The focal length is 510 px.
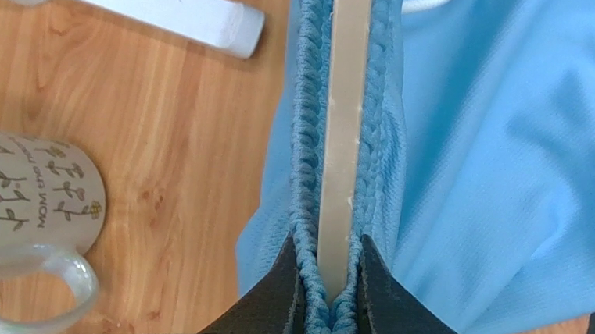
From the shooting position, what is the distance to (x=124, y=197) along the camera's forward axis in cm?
34.4

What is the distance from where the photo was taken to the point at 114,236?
0.344 m

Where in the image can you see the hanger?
(345, 76)

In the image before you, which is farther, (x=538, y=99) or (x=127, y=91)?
(x=127, y=91)

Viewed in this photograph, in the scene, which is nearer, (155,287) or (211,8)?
(211,8)

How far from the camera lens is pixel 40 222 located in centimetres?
28.5

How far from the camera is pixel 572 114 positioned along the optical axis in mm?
237

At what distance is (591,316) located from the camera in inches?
10.50

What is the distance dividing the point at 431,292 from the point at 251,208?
123mm

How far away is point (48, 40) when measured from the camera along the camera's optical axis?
1.198 feet

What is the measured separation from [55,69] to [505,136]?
0.976 feet

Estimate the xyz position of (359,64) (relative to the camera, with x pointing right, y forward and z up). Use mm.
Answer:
(12, 101, 20)

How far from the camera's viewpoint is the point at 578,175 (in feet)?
0.792

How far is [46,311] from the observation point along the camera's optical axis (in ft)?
1.165

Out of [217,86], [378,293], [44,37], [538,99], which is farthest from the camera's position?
[44,37]

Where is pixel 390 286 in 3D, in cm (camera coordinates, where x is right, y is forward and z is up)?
(1.9, 10.2, -2.5)

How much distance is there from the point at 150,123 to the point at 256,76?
0.078m

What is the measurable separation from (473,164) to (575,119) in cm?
5.3
